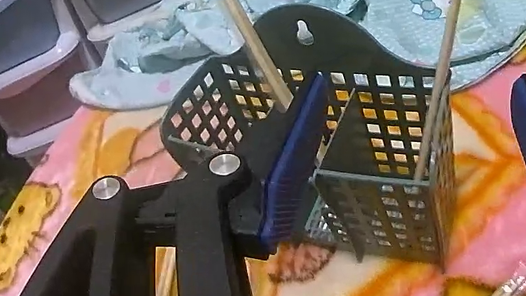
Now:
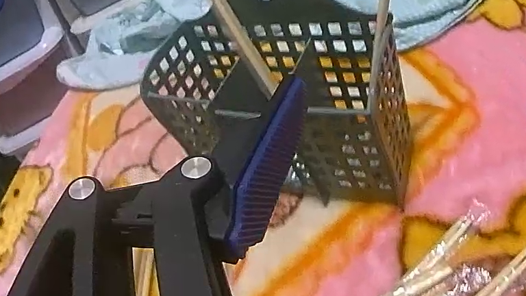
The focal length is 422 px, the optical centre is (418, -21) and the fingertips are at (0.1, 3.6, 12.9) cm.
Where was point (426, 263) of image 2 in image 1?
out of view
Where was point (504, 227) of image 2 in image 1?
out of view
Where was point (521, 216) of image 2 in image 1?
out of view
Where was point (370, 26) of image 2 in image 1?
[424, 81]
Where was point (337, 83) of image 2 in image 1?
[380, 135]
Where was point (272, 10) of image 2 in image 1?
[313, 55]
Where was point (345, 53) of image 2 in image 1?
[392, 105]
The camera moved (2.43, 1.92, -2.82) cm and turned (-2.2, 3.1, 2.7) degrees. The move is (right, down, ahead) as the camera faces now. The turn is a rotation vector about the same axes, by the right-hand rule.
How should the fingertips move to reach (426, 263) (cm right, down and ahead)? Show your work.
In image 1: out of view, so can't triangulate
Depth ≈ 22.3 cm
Right of the camera ≈ 0.5 cm
Down from the camera ≈ 18.0 cm
Offset = (right, down, depth) - fingertips = (0.5, 18.0, 22.3) - (0.1, 3.6, 12.9) = (0.4, 14.4, 9.4) cm
Between the fingers? no
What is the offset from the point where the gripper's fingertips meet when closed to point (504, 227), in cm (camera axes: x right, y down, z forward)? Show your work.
In image 1: out of view, so can't triangulate
Depth ≈ 23.9 cm
Right of the camera ≈ 5.6 cm
Down from the camera ≈ 16.3 cm
Offset = (right, down, depth) - fingertips = (5.6, 16.3, 23.9) - (0.1, 3.6, 12.9) = (5.5, 12.7, 11.0) cm
Between the fingers? no
